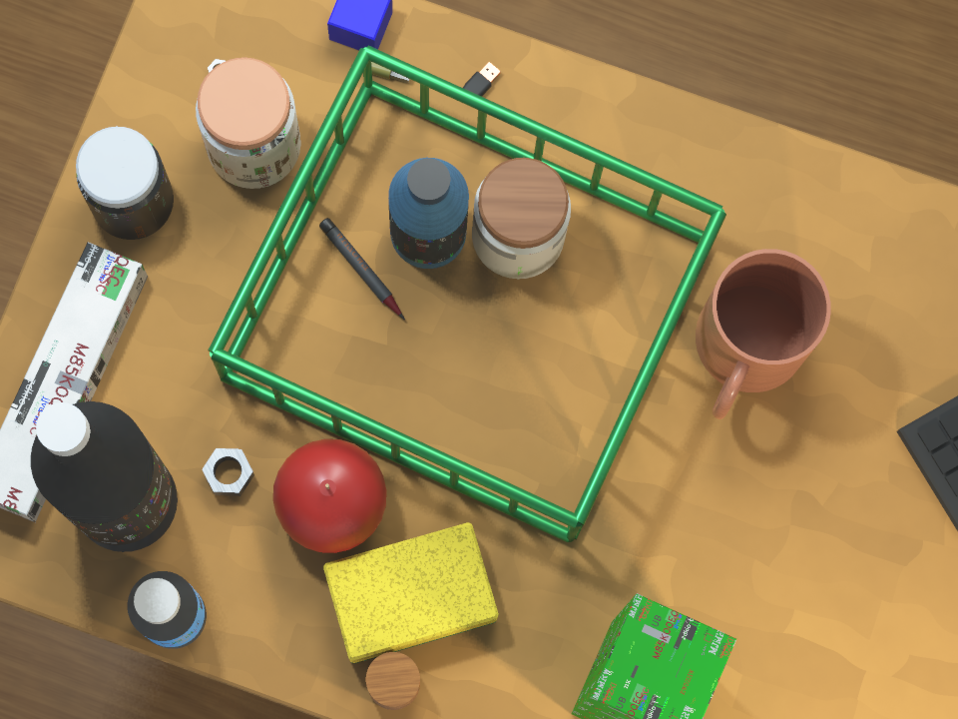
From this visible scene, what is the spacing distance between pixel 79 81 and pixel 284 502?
3.814 feet

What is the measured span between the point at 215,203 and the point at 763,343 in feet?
1.397

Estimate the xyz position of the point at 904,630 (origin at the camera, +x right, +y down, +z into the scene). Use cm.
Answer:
(31.1, 19.8, 164.4)

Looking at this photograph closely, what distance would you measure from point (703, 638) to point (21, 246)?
4.439 ft

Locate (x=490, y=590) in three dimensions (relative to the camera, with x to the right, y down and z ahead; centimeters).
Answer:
(0.8, 16.5, 161.0)

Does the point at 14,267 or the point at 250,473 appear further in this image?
the point at 14,267

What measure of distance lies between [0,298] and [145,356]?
943 mm

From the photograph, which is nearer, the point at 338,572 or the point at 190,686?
the point at 338,572

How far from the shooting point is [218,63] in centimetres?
171.3

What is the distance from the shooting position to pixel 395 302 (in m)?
1.679

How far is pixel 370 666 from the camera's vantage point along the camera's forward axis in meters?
1.586

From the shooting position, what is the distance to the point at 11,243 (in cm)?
257.8

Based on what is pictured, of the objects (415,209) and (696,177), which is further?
(696,177)

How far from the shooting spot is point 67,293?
5.387 feet

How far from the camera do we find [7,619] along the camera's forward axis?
2.489 metres

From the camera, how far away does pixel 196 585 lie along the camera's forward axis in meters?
1.638

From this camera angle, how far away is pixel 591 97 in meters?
1.723

